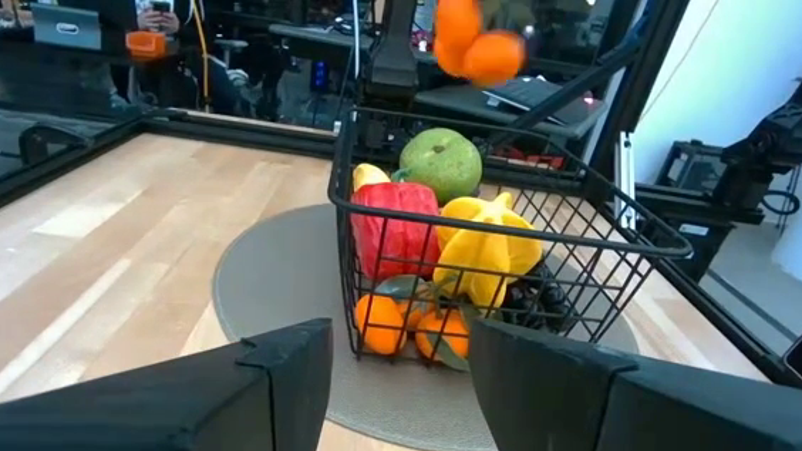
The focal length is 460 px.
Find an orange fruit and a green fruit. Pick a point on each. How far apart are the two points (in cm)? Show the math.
Orange fruit: at (381, 327), depth ≈ 31.8 cm
Green fruit: at (438, 157), depth ≈ 44.5 cm
Difference across the image ≈ 15.8 cm
Depth difference = 44.5 - 31.8 = 12.7 cm
Straight-line distance = sqrt(difference across the image^2 + depth difference^2) = sqrt(15.8^2 + 12.7^2) = 20.3 cm
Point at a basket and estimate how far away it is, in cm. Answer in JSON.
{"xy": [575, 315], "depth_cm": 38.3}
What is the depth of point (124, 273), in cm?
38.8
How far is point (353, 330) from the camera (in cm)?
35.8
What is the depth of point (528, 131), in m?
0.709
